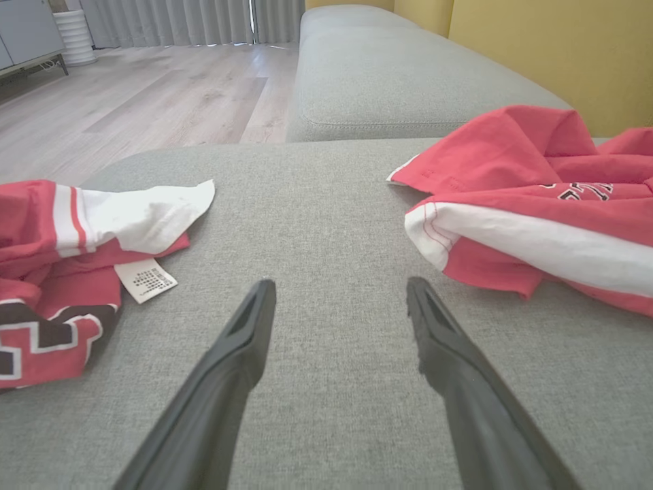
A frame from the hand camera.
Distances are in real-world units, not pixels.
pixel (80,324) → pixel (215,265) length: 8.2 cm.
pixel (480,277) distance to camera: 18.4 cm.
depth to pixel (80,324): 16.4 cm.
spatial distance pixel (311,199) to pixel (181,42): 375.8 cm.
pixel (271,239) camera distance: 24.5 cm.
